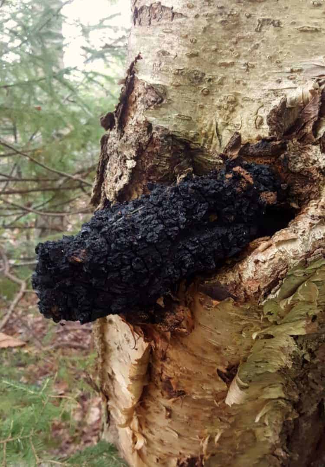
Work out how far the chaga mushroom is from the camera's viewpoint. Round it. 22 inches
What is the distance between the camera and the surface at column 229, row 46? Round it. 24 inches
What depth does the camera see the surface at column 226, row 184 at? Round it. 23 inches
